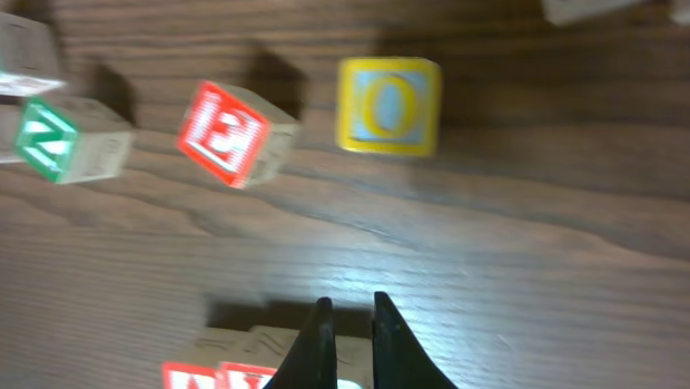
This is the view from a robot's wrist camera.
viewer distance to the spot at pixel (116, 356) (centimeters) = 20.5
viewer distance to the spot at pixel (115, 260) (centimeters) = 19.4
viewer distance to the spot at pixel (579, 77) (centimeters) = 12.8
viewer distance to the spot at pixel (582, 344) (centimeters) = 14.2
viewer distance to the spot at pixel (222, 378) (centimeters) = 15.2
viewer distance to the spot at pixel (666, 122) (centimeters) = 12.3
